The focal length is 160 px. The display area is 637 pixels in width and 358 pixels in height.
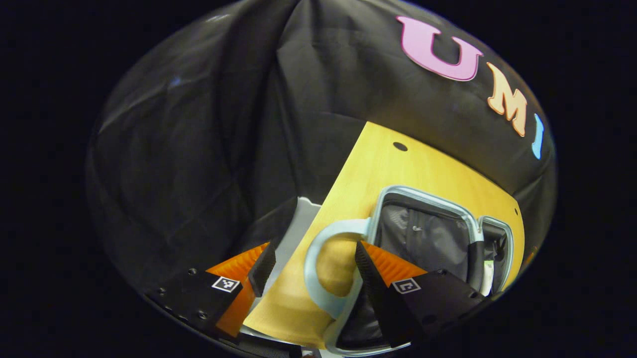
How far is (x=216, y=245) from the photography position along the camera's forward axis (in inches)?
16.54

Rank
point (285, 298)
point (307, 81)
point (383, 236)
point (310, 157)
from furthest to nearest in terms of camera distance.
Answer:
1. point (310, 157)
2. point (307, 81)
3. point (383, 236)
4. point (285, 298)

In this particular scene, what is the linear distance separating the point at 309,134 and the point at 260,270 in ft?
2.164

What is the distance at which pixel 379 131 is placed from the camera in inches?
21.04

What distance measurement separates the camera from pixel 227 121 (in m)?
0.380

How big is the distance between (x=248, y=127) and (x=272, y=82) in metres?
0.220

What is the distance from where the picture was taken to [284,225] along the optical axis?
82.6 centimetres

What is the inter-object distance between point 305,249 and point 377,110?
22.70 inches

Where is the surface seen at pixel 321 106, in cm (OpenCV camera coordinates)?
(1.7, -34.1, 57.6)

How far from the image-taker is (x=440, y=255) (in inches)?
7.04

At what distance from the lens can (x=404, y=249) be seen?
19.5 cm

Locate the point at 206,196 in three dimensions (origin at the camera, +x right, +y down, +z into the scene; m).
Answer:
(-0.317, 0.049, 0.375)

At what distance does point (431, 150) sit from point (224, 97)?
0.740 meters

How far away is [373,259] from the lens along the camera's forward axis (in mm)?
101

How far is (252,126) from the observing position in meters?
0.490

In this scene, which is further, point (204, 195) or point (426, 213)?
point (204, 195)

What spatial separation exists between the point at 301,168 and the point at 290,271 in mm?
670

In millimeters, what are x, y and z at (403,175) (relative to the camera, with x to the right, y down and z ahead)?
(219, -17, 366)

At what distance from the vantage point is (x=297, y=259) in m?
0.201

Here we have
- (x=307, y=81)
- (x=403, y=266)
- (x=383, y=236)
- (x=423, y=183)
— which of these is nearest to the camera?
(x=403, y=266)

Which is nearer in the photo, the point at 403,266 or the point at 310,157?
the point at 403,266

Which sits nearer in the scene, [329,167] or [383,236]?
[383,236]

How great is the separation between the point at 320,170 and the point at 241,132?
0.454 m
